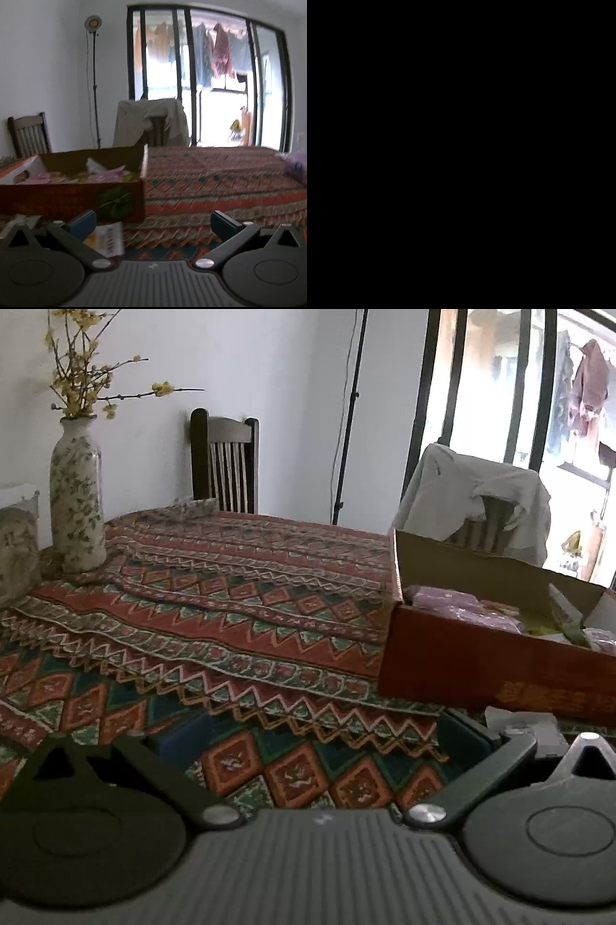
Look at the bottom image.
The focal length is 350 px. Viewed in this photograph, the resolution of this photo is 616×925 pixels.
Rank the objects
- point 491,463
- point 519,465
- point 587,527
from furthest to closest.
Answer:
point 587,527 > point 519,465 > point 491,463

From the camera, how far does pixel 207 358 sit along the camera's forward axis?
2.272 feet

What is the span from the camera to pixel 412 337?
4.683 ft

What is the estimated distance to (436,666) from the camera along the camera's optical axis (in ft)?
0.730

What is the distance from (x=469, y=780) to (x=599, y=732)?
0.256 meters

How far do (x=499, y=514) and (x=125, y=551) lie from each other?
1.126 meters

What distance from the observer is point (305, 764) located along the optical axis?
18.3 centimetres

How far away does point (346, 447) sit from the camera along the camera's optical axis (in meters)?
1.563

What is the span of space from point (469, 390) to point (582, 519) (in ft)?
8.127

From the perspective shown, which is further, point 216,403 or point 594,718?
point 216,403

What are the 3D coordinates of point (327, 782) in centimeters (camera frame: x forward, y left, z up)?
(17.4, -0.9, -8.8)

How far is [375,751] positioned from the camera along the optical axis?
7.73 inches

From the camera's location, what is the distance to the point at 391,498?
1.825 m

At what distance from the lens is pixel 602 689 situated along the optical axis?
19.9 centimetres

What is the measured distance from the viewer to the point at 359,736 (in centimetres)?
20.7

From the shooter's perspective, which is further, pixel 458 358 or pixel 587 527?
pixel 587 527

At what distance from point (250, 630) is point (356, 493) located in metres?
1.688

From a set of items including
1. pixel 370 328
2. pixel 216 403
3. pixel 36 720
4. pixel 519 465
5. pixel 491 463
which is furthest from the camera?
pixel 519 465

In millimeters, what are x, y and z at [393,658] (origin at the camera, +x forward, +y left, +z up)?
(228, -56, -27)

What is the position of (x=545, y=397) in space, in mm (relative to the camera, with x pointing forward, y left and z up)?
(1419, -1355, 1292)

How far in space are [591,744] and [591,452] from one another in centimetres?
399.7

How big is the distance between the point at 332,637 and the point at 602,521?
13.831 ft

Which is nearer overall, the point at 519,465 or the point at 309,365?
the point at 309,365
